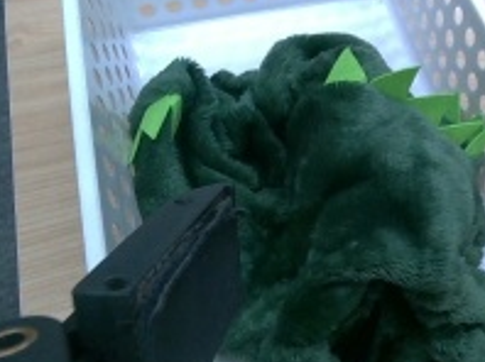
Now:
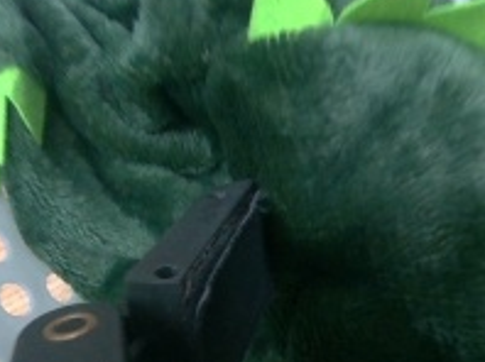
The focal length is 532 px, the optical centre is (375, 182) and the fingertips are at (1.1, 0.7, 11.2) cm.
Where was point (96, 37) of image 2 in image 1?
[218, 97]
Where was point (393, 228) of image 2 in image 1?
[384, 154]
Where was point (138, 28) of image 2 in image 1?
[243, 97]
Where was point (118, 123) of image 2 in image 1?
[213, 144]
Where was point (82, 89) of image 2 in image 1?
[204, 118]
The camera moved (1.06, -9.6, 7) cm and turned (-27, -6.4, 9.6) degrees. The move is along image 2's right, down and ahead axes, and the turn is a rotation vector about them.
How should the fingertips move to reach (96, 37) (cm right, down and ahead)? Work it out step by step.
Same point in image 1: (218, 97)
Lens distortion: small
Corrected for the turn = (218, 97) rotated by (27, 6.4, -9.6) degrees = (219, -166)
Parallax in y = -166 - 37 = -203 px
Pixels from centre = -166 - 182 = -348 px
Depth = (focal length * move down - pixels from centre * move ahead) / parallax = (532 * (-9.6) - (-348) * 7) / (-203) = (-5107.2 - (-2436)) / (-203) = -2671.2 / (-203) = 13.2 cm
Right of the camera = (x - centre x) * depth / focal length = (96 - 375) * 13.2 / 532 = -6.9 cm
Down from the camera = (y - centre y) * depth / focal length = (37 - 182) * 13.2 / 532 = -3.6 cm
Offset = (right, down, depth) - fingertips = (-6.9, -3.6, 13.2) - (1.1, 0.7, 11.2) = (-8.0, -4.3, 2.0) cm
Between the fingers? no
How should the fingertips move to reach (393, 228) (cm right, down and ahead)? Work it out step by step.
Same point in image 1: (384, 154)
Lens distortion: small
Corrected for the turn = (384, 154) rotated by (27, 6.4, -9.6) degrees = (421, -133)
Parallax in y = -133 - 228 = -361 px
Pixels from centre = -133 - 182 = -315 px
Depth = (focal length * move down - pixels from centre * move ahead) / parallax = (532 * (-9.6) - (-315) * 7) / (-361) = (-5107.2 - (-2205)) / (-361) = -2902.2 / (-361) = 8.0 cm
Right of the camera = (x - centre x) * depth / focal length = (393 - 375) * 8.0 / 532 = 0.3 cm
Down from the camera = (y - centre y) * depth / focal length = (228 - 182) * 8.0 / 532 = 0.7 cm
Offset = (right, down, depth) - fingertips = (0.3, 0.7, 8.0) - (1.1, 0.7, 11.2) = (-0.8, 0.0, -3.2) cm
Between the fingers? maybe
